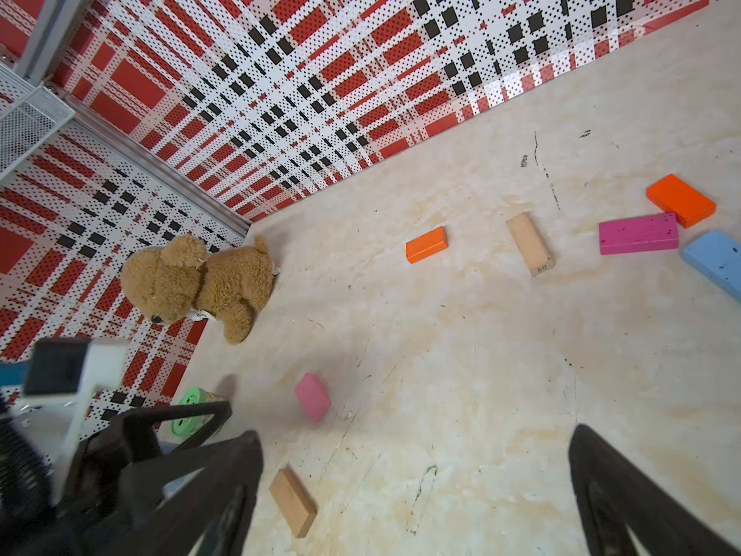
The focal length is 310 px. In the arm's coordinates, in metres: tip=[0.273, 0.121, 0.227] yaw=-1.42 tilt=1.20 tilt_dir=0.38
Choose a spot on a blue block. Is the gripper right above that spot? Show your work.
Blue block: at (735, 267)
Going straight down, the gripper lands at: (555, 506)
Error right in the picture ≈ 0.174 m
Error up in the picture ≈ 0.136 m
Picture right, in the arm's axes = (cos(yaw), sin(yaw)) = (cos(-1.42), sin(-1.42)) = (0.150, -0.989)
Picture up, in the arm's axes = (-sin(yaw), cos(yaw)) = (0.989, 0.150)
Move = error right * picture right + error up * picture up = 0.174 * (0.150, -0.989) + 0.136 * (0.989, 0.150) = (0.161, -0.152) m
Goal = tip + move = (0.273, 0.121) + (0.161, -0.152) = (0.434, -0.031) m
Length of the move = sqrt(0.161^2 + (-0.152)^2) = 0.221 m
Lined up (within 0.02 m)? 0.221 >= 0.02, so no
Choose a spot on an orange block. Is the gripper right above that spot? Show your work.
Orange block: at (673, 195)
Going straight down, the gripper lands at: (555, 506)
Error right in the picture ≈ 0.170 m
Error up in the picture ≈ 0.219 m
Picture right, in the arm's axes = (cos(yaw), sin(yaw)) = (cos(-1.42), sin(-1.42)) = (0.150, -0.989)
Picture up, in the arm's axes = (-sin(yaw), cos(yaw)) = (0.989, 0.150)
Move = error right * picture right + error up * picture up = 0.170 * (0.150, -0.989) + 0.219 * (0.989, 0.150) = (0.242, -0.135) m
Goal = tip + move = (0.273, 0.121) + (0.242, -0.135) = (0.515, -0.014) m
Length of the move = sqrt(0.242^2 + (-0.135)^2) = 0.277 m
Lined up (within 0.02 m)? 0.277 >= 0.02, so no
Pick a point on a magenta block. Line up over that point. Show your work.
Magenta block: at (645, 232)
Going straight down, the gripper lands at: (555, 506)
Error right in the picture ≈ 0.136 m
Error up in the picture ≈ 0.190 m
Picture right, in the arm's axes = (cos(yaw), sin(yaw)) = (cos(-1.42), sin(-1.42)) = (0.150, -0.989)
Picture up, in the arm's axes = (-sin(yaw), cos(yaw)) = (0.989, 0.150)
Move = error right * picture right + error up * picture up = 0.136 * (0.150, -0.989) + 0.190 * (0.989, 0.150) = (0.208, -0.106) m
Goal = tip + move = (0.273, 0.121) + (0.208, -0.106) = (0.481, 0.015) m
Length of the move = sqrt(0.208^2 + (-0.106)^2) = 0.233 m
Already lined up (within 0.02 m)? 0.233 >= 0.02, so no
